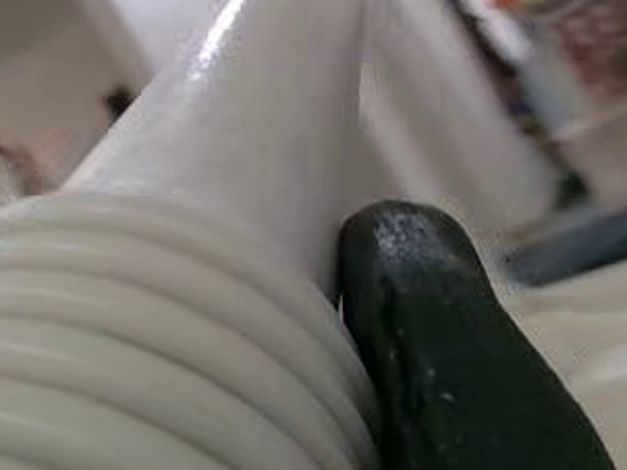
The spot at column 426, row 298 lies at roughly 73 mm from the camera.
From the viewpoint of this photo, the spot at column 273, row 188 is 83 mm away.
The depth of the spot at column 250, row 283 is 67 mm.
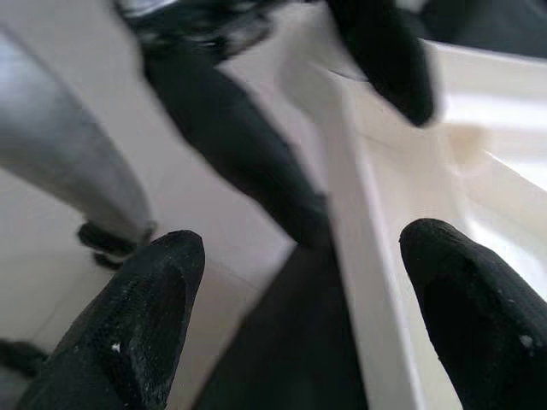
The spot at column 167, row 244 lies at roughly 86 mm from the camera.
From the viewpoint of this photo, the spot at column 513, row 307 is 61 mm away.
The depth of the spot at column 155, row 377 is 70 mm.
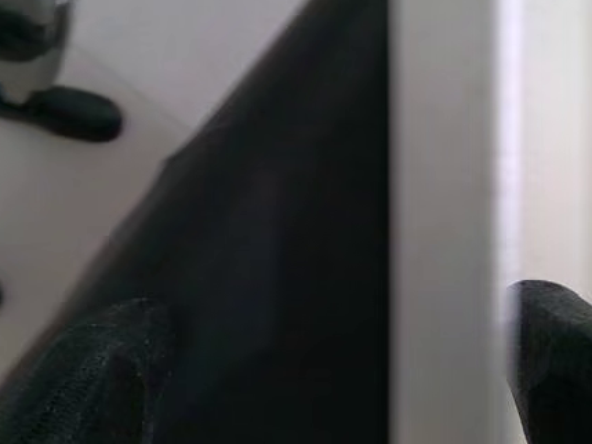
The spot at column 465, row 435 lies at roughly 87 mm from the camera.
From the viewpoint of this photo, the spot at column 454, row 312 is 91 mm away.
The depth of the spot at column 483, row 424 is 86 mm.
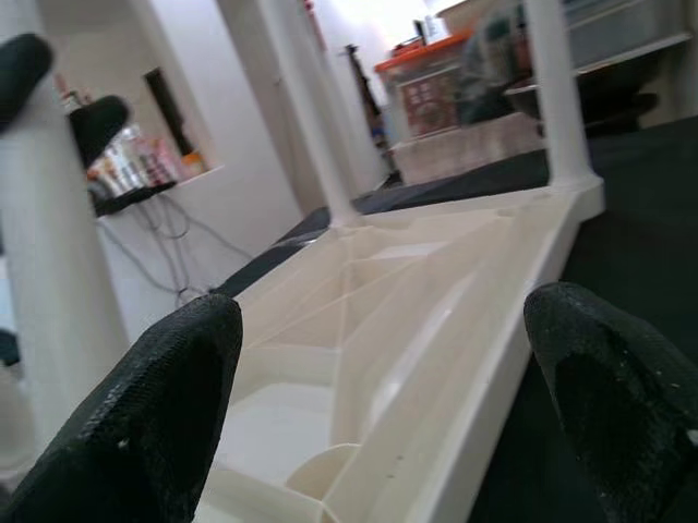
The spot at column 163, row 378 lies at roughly 67 mm from the camera.
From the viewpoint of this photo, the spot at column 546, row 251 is 371 mm away.
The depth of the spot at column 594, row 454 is 76 mm.
